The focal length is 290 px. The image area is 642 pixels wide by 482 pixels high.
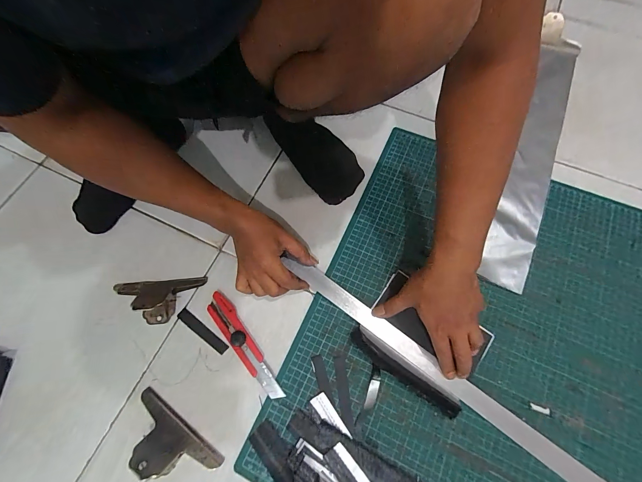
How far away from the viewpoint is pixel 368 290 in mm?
451

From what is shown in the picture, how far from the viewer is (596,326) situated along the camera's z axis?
1.413 feet

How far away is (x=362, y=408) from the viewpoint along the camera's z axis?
15.55 inches

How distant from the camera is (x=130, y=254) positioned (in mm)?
487

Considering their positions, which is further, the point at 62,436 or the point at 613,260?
the point at 613,260

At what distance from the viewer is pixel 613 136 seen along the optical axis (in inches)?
21.50

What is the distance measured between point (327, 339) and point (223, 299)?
0.17 metres

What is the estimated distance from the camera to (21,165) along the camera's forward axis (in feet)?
1.81

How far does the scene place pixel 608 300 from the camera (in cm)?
44.4

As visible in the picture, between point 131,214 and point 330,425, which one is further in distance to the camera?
point 131,214

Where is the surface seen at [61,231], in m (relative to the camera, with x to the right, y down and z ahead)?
(-0.454, -0.017, 0.511)

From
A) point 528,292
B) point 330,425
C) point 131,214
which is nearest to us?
point 330,425

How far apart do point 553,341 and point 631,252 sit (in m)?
0.21

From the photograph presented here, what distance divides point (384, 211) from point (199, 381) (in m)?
0.38

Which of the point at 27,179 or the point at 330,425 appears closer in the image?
the point at 330,425

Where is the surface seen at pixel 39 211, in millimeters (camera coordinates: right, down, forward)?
(-508, -54, 528)

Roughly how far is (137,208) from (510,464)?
0.67 m

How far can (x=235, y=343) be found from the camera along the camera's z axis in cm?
41.9

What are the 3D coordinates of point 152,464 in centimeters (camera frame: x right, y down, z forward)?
(-20.2, 26.9, 35.1)

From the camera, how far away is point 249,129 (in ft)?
1.86

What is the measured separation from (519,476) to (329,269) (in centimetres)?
35.6

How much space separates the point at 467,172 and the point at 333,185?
0.25 m

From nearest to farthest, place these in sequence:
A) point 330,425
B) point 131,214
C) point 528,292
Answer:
point 330,425 < point 528,292 < point 131,214
